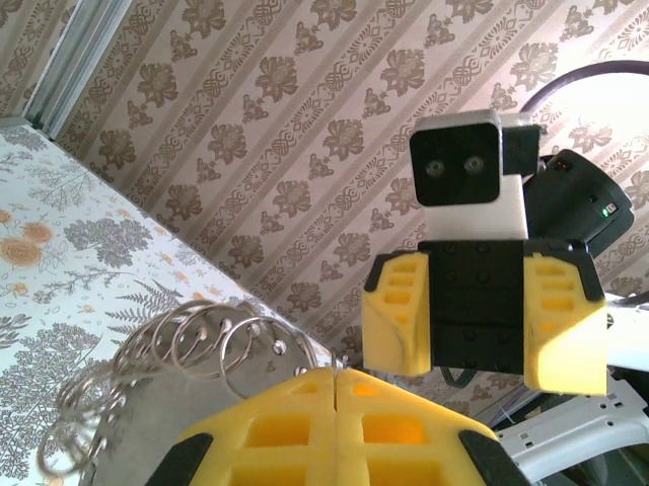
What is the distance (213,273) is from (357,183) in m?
0.283

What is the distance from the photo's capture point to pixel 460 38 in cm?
57.8

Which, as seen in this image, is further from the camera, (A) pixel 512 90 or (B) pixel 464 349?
(A) pixel 512 90

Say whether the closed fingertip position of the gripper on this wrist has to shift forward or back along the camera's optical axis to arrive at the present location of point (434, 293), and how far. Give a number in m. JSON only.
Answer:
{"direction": "forward", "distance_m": 0.113}

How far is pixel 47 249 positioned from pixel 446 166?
46.9 cm

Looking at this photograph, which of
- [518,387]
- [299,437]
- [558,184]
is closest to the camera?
[299,437]

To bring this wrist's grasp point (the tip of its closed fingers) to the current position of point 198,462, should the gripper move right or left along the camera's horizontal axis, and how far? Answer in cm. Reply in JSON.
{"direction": "left", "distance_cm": 2.1}

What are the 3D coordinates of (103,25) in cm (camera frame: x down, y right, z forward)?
(-33.0, -33.9, 59.0)

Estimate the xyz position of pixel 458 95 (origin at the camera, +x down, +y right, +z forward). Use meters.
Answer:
(-0.229, 0.202, 0.608)

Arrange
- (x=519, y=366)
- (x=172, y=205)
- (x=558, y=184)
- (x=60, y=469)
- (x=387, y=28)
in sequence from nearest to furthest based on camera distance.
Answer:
1. (x=519, y=366)
2. (x=558, y=184)
3. (x=60, y=469)
4. (x=387, y=28)
5. (x=172, y=205)

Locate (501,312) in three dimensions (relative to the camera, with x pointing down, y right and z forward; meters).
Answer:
(0.034, 0.086, 0.196)

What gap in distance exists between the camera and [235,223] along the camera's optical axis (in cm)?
71.3

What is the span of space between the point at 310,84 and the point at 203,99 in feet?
0.578

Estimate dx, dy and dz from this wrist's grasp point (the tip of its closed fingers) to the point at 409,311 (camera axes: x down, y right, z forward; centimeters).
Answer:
(-0.8, 3.0, 6.1)

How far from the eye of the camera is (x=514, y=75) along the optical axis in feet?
1.941

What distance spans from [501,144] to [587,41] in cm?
54.9

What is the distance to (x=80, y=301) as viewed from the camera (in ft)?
1.434

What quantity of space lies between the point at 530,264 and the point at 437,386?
0.726m

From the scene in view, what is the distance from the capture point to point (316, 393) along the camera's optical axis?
7.7 centimetres

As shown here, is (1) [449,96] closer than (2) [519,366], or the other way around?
(2) [519,366]

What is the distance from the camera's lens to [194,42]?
1.977 ft

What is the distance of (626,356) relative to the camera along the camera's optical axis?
339mm

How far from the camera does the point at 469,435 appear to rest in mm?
62

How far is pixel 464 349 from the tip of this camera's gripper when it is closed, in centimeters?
12.9

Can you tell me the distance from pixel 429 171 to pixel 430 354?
3.61 inches

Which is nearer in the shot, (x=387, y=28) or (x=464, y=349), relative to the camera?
(x=464, y=349)

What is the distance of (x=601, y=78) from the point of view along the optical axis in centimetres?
58.5
